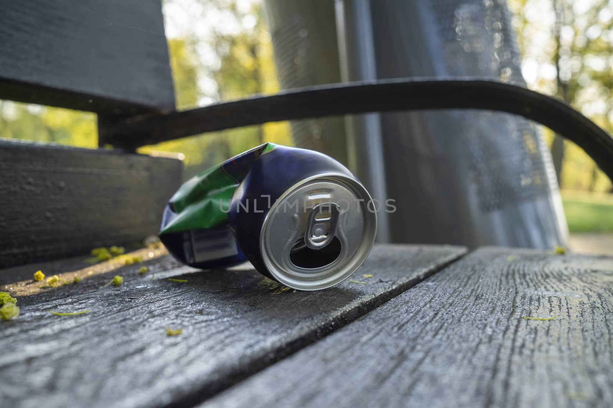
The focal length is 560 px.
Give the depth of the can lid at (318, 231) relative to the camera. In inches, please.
roughly 9.5 in

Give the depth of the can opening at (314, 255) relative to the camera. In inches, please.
roughly 9.6 in

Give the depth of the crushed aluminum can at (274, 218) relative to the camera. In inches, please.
roughly 9.1 in

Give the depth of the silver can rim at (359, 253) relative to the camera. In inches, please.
roughly 10.1 in

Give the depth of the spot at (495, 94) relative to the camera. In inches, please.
roughly 14.6 in

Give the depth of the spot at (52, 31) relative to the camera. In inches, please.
roughly 14.4 in

